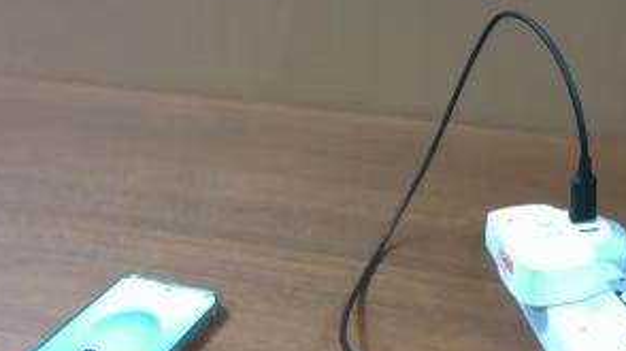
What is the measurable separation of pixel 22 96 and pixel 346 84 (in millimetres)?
327

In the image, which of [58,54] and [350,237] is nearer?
[350,237]

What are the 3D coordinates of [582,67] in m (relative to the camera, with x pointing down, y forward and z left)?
(-0.094, 0.568, -0.234)

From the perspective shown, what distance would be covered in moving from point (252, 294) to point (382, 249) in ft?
0.29

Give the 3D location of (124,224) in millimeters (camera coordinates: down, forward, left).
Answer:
(33, 510, 126)

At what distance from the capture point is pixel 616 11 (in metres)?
0.54

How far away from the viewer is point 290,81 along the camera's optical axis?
26.99 inches

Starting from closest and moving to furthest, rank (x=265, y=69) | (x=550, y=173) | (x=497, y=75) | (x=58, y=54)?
(x=550, y=173), (x=497, y=75), (x=265, y=69), (x=58, y=54)

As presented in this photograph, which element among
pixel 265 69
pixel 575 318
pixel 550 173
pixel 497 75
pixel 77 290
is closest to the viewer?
pixel 575 318

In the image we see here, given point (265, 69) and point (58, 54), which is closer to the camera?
point (265, 69)

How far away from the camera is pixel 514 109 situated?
0.61 meters

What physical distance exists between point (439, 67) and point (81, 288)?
0.35 meters

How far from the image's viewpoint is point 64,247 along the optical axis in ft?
1.61

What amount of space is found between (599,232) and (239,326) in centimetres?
20.6

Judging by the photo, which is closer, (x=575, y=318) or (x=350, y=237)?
(x=575, y=318)

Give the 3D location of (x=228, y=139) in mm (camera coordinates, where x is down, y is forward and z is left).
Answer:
(-32, 628, 70)

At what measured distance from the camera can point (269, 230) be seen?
490 mm

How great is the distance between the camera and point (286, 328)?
397 millimetres

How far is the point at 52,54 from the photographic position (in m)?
0.78

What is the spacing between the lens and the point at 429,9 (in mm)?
598

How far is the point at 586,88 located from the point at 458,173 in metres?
0.15

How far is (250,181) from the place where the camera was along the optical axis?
55.6cm

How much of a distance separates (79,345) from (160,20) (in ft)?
1.31
